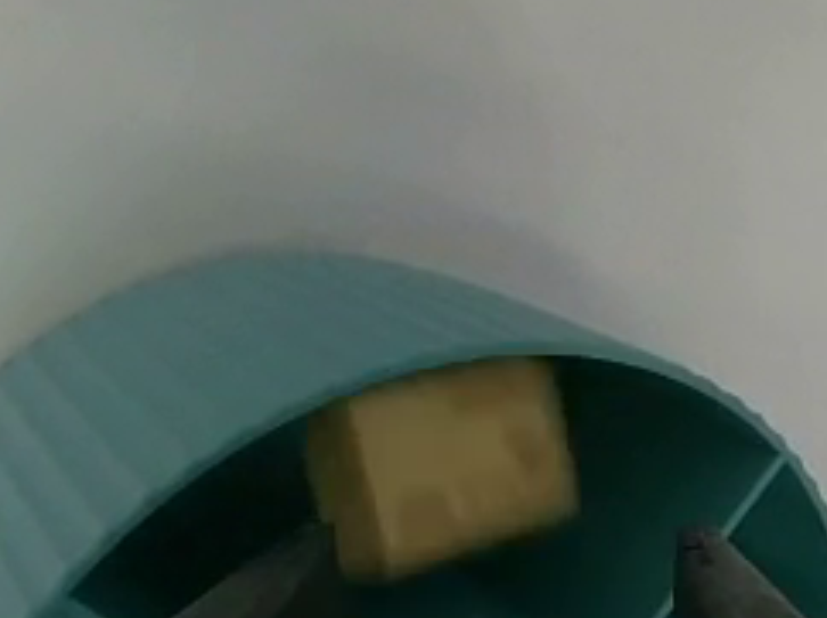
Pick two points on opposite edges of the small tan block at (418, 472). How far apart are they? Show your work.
Physical span ≈ 3.3 cm
Endpoints: (318, 506), (561, 425)
Span in pixels = sqrt((561 - 318)^2 + (506 - 425)^2) = 256 px
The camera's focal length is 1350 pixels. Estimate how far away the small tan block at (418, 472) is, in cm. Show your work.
Depth = focal length * physical span / span in pixels = 1350 * 3.3 / 256 = 17.4 cm
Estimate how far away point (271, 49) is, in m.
0.23
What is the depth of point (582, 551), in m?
0.21
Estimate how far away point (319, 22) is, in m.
0.24
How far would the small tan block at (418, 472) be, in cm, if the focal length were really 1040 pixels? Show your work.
Depth = focal length * physical span / span in pixels = 1040 * 3.3 / 256 = 13.4 cm
